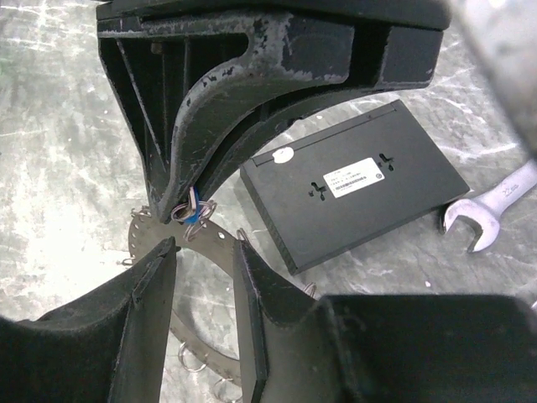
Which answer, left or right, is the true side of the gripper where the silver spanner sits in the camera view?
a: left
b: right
b
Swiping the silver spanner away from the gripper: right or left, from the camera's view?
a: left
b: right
b
